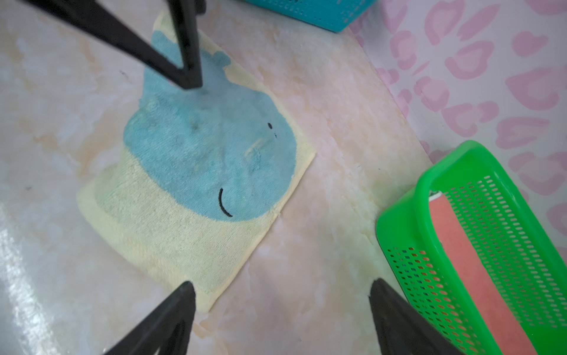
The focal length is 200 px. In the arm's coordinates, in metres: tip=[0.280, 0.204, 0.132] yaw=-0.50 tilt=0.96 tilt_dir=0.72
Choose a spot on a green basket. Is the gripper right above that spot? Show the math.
Green basket: at (399, 227)
Where the gripper would land: (225, 280)
Offset right in the picture ≈ 0.195 m
Offset up in the picture ≈ 0.053 m
Picture right, in the arm's axes = (cos(yaw), sin(yaw)) = (cos(-0.50), sin(-0.50)) = (0.878, -0.479)
Picture up, in the arm's axes = (-sin(yaw), cos(yaw)) = (0.479, 0.878)
Move = offset right × picture right + offset up × picture up = 0.195 × (0.878, -0.479) + 0.053 × (0.479, 0.878) = (0.197, -0.047) m
Goal = tip + move = (0.280, 0.204) + (0.197, -0.047) = (0.477, 0.157) m
Distance to move = √(0.197² + (-0.047)²) = 0.203 m
Lined up (within 0.02 m)? 0.203 ≥ 0.02, so no
